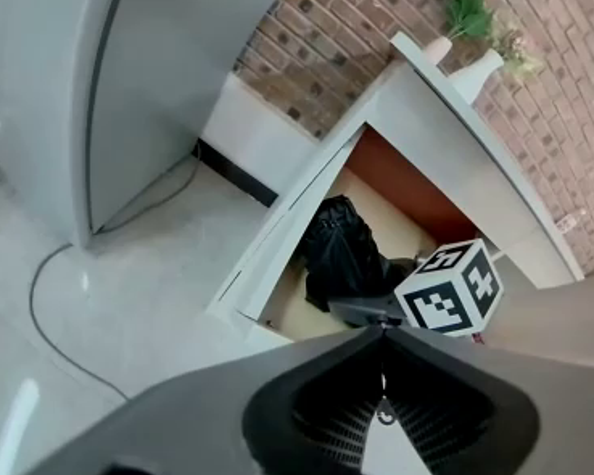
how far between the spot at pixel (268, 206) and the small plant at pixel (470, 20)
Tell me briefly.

Approximately 956 mm.

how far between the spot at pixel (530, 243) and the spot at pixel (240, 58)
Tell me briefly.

Approximately 959 mm.

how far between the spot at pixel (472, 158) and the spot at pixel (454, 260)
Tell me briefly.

Approximately 143 mm.

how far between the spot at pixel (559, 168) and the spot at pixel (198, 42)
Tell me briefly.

Approximately 1296 mm.

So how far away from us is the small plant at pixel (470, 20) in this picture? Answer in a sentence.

It's 362 mm away.

